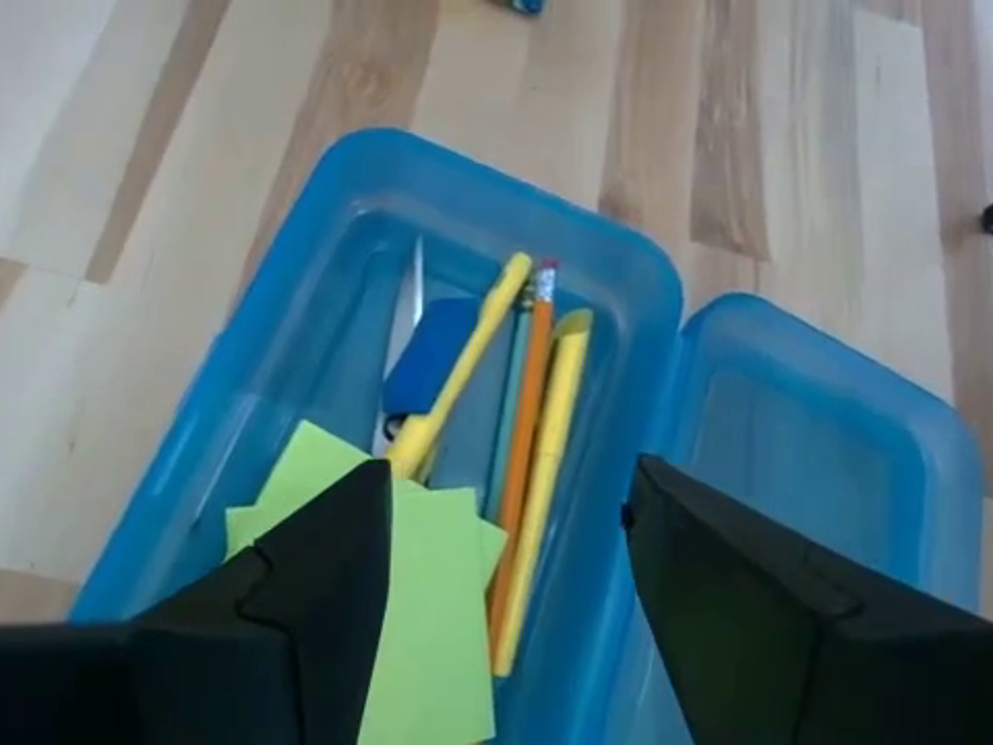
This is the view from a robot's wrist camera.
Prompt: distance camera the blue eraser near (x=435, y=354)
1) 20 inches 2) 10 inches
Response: 2) 10 inches

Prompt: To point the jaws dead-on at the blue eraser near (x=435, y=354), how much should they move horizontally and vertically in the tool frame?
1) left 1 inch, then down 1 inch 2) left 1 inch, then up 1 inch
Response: 1) left 1 inch, then down 1 inch

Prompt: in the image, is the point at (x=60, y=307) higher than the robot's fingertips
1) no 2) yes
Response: 2) yes

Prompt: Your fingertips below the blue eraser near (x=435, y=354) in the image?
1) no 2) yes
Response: 2) yes

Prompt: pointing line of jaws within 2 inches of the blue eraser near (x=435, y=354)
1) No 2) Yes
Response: 2) Yes

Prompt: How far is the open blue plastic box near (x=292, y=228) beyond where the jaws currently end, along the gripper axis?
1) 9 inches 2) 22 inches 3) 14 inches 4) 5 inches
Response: 4) 5 inches

